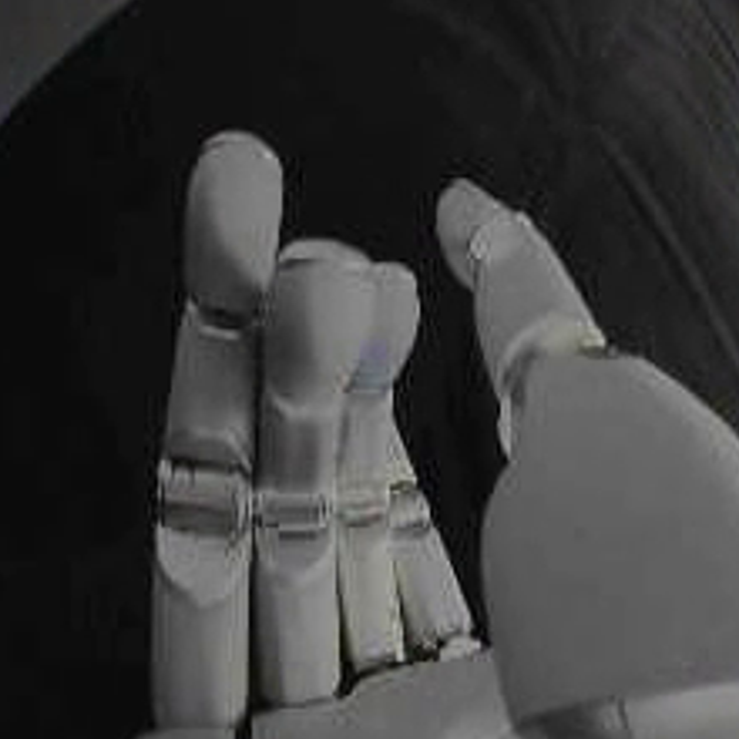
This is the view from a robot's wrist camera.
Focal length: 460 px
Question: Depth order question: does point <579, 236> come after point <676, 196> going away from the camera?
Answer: No.

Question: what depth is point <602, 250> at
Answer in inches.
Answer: 33.3 inches.

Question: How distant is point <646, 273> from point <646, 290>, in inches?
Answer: 1.4 inches.

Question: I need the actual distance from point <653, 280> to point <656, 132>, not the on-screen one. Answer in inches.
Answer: 15.7 inches.

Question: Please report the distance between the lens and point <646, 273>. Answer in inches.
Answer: 35.5 inches.

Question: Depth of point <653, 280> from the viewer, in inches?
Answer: 35.8 inches.

